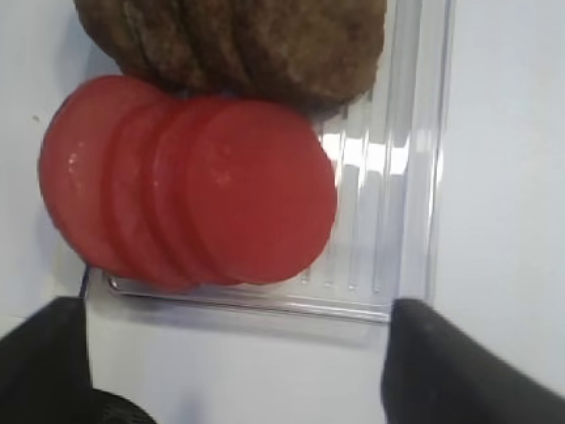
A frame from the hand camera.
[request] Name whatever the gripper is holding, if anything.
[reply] nothing
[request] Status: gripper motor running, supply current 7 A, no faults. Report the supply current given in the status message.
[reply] The supply current is 7 A.
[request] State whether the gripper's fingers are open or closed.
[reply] open
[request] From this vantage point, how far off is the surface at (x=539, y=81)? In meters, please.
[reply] 0.312 m
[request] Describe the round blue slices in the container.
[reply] The round slices are red, not blue, and they overlap in a row.
